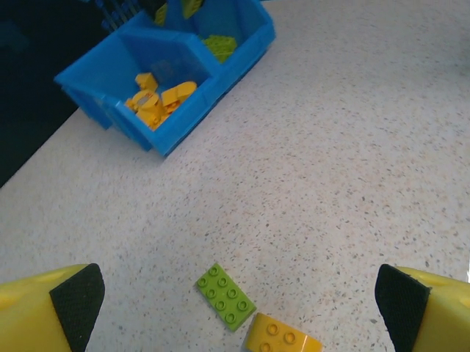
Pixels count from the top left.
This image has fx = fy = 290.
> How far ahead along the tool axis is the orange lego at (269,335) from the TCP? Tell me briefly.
Still 8.9 cm.
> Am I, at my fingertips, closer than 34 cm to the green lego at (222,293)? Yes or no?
yes
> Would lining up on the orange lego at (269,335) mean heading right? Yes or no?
yes
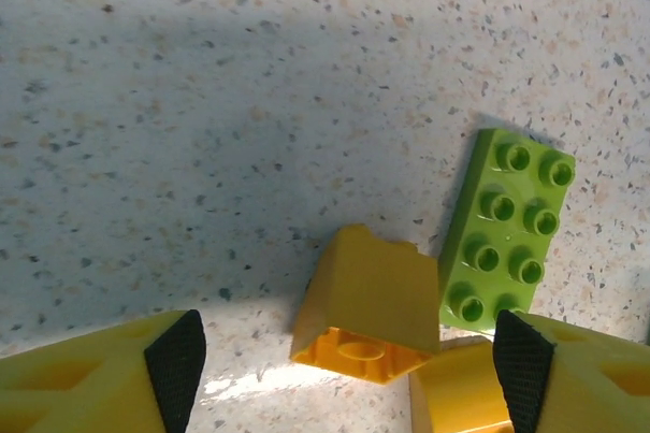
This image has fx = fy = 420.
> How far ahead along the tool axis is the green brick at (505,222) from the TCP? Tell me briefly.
Still 4.1 cm.
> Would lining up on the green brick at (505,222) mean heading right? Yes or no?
yes
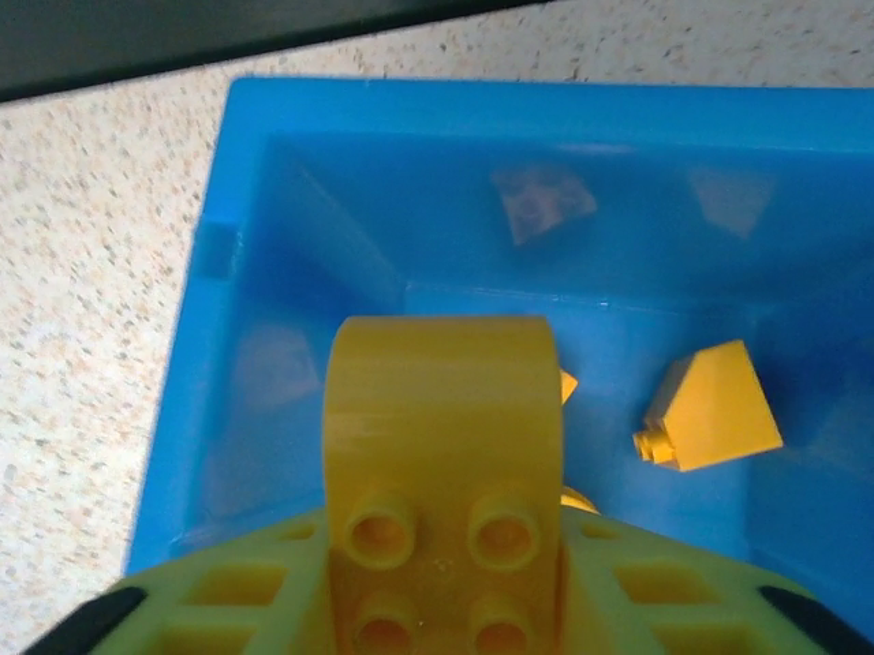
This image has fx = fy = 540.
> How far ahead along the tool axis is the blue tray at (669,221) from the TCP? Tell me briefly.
Still 4.8 cm.
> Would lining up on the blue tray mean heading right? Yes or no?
yes
